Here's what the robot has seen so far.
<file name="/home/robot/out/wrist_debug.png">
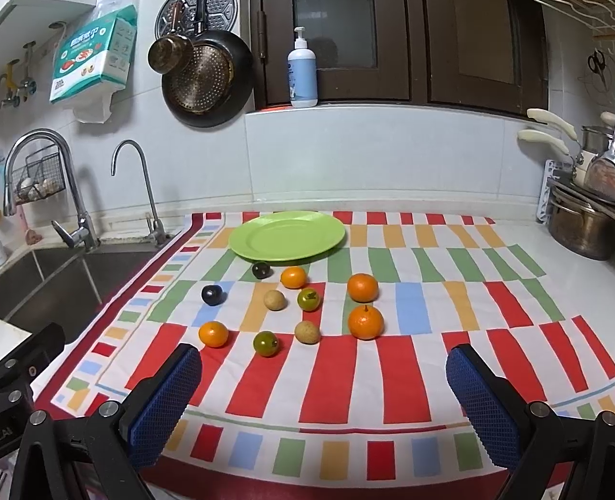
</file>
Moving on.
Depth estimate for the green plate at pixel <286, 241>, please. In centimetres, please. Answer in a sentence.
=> In this image, the depth of the green plate at pixel <286, 241> is roughly 55.7cm.
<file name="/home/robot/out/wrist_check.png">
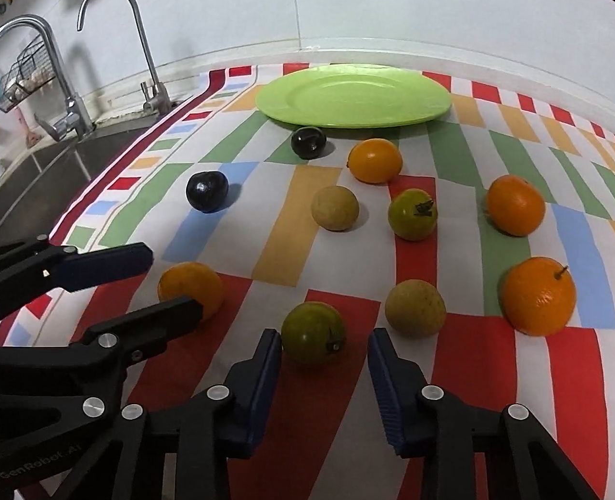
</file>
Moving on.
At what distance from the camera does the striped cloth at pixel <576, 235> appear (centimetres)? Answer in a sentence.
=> The striped cloth at pixel <576, 235> has a depth from the camera of 15.1cm.
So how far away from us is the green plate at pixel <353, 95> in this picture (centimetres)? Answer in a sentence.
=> The distance between the camera and the green plate at pixel <353, 95> comes out to 31.3cm.
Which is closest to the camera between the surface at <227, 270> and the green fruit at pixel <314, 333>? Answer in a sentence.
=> Between the surface at <227, 270> and the green fruit at pixel <314, 333>, the one more in the foreground is the green fruit at pixel <314, 333>.
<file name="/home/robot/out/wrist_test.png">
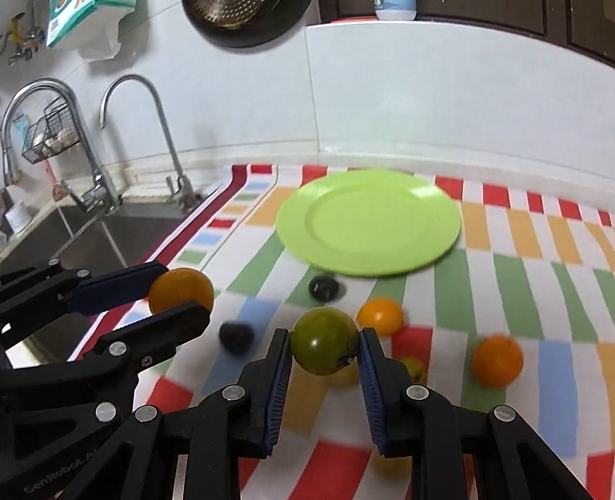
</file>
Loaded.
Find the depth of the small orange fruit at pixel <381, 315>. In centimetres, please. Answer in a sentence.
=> The depth at the small orange fruit at pixel <381, 315> is 21.9cm.
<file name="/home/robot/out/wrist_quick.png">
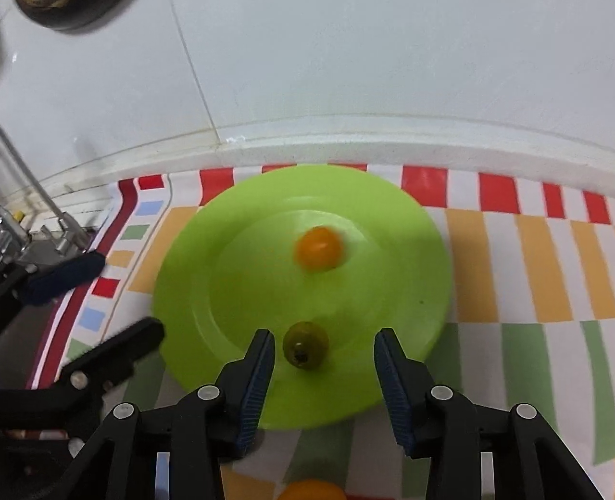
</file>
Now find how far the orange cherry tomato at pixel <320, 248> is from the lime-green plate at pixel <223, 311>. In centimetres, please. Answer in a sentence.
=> The orange cherry tomato at pixel <320, 248> lies at a distance from the lime-green plate at pixel <223, 311> of about 8.4cm.
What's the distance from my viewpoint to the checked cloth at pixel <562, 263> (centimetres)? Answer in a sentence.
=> The distance from the camera to the checked cloth at pixel <562, 263> is 18.2cm.
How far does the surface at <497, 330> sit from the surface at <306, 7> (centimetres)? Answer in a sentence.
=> The estimated distance from the surface at <497, 330> to the surface at <306, 7> is 27.3cm.
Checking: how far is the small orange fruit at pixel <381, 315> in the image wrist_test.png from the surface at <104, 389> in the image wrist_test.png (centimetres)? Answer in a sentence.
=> In the real scene, the small orange fruit at pixel <381, 315> in the image wrist_test.png and the surface at <104, 389> in the image wrist_test.png are separated by 19.2cm, point to point.
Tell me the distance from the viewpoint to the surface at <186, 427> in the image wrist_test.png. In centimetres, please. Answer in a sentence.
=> From where the picture was taken, the surface at <186, 427> in the image wrist_test.png is about 6.2cm away.
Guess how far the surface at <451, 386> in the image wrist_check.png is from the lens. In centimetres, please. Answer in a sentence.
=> The distance between the lens and the surface at <451, 386> in the image wrist_check.png is 10.8cm.
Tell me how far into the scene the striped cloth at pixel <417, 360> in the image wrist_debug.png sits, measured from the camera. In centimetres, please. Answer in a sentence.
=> The range from the camera to the striped cloth at pixel <417, 360> in the image wrist_debug.png is 28.2cm.
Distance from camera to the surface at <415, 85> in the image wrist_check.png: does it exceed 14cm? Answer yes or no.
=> Yes
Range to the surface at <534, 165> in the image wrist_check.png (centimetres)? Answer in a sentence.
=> The surface at <534, 165> in the image wrist_check.png appears at a camera distance of 20.9cm.
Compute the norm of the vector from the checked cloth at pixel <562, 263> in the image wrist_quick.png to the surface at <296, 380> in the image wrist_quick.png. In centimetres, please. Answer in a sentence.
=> The direct distance between the checked cloth at pixel <562, 263> in the image wrist_quick.png and the surface at <296, 380> in the image wrist_quick.png works out to 23.2cm.
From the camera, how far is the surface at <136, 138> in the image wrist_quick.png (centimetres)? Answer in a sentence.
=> In camera coordinates, the surface at <136, 138> in the image wrist_quick.png has a depth of 29.4cm.
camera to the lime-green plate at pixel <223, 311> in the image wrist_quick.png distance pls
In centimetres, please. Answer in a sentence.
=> The photo places the lime-green plate at pixel <223, 311> in the image wrist_quick.png at a depth of 20.7cm.
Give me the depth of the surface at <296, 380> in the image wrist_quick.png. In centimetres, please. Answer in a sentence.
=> Along the camera's viewing axis, the surface at <296, 380> in the image wrist_quick.png is 16.4cm out.
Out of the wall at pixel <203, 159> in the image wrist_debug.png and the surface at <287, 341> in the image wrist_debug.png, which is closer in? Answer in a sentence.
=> Comparing the wall at pixel <203, 159> in the image wrist_debug.png with the surface at <287, 341> in the image wrist_debug.png, the nearer to the camera is the surface at <287, 341> in the image wrist_debug.png.
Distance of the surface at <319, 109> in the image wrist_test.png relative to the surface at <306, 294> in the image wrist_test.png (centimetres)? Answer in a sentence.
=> The straight-line distance between the surface at <306, 294> in the image wrist_test.png and the surface at <319, 109> in the image wrist_test.png is 29.0cm.
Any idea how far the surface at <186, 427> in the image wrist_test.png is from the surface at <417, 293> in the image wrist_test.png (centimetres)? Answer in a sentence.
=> The straight-line distance between the surface at <186, 427> in the image wrist_test.png and the surface at <417, 293> in the image wrist_test.png is 23.9cm.
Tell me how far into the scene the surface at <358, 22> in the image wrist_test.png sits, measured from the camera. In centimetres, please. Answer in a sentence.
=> The depth of the surface at <358, 22> in the image wrist_test.png is 31.0cm.
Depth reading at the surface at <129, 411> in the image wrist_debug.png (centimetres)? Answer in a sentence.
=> The surface at <129, 411> in the image wrist_debug.png has a depth from the camera of 6.4cm.
